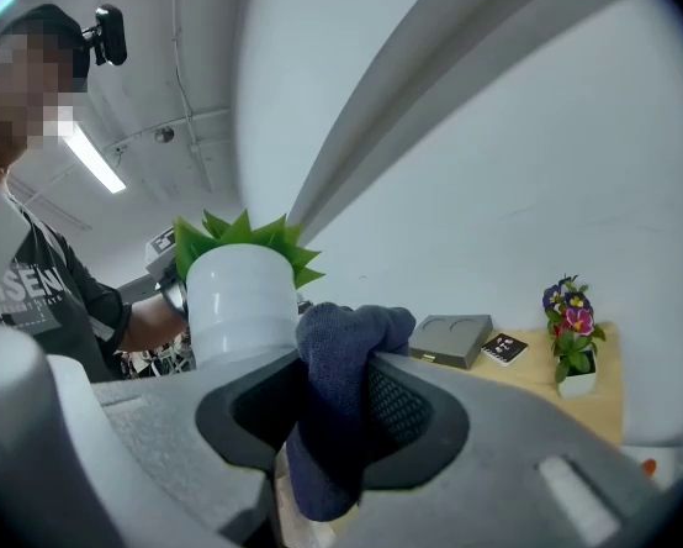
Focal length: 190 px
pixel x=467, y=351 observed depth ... 16.4 inches
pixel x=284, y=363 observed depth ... 3.4 inches
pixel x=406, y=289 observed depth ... 28.9 inches
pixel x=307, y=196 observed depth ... 34.5 inches
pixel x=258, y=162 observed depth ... 44.2 inches
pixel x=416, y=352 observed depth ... 22.3 inches
